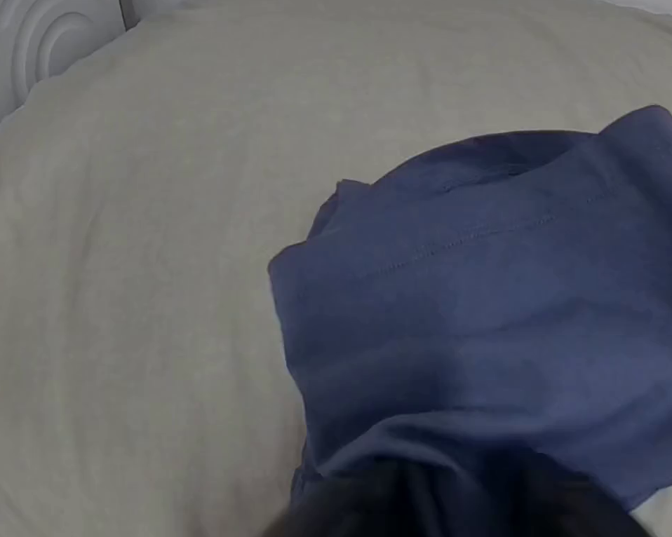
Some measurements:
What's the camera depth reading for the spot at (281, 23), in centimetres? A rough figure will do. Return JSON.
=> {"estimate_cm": 51}
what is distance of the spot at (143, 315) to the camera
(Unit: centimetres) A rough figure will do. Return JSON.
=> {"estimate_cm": 19}
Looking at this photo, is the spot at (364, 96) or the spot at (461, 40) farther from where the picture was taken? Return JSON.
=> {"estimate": "spot at (461, 40)"}
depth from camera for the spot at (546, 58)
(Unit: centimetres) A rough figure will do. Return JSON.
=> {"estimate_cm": 35}
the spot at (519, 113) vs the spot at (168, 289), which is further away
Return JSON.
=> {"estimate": "spot at (519, 113)"}
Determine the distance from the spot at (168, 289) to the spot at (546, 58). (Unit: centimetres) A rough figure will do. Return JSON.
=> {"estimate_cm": 41}
